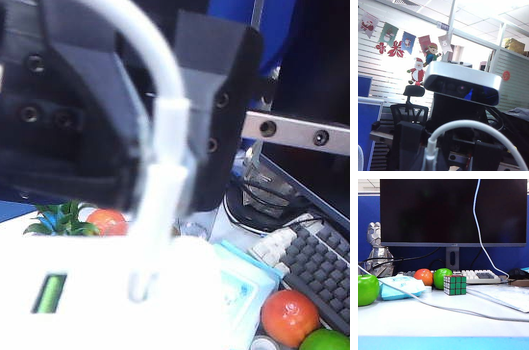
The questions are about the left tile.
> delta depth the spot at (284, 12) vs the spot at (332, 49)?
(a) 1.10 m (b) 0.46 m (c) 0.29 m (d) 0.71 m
(c)
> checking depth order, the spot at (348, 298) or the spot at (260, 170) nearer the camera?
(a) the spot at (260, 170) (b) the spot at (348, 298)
(b)
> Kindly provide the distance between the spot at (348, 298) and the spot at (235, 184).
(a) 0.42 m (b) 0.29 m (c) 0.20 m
(b)
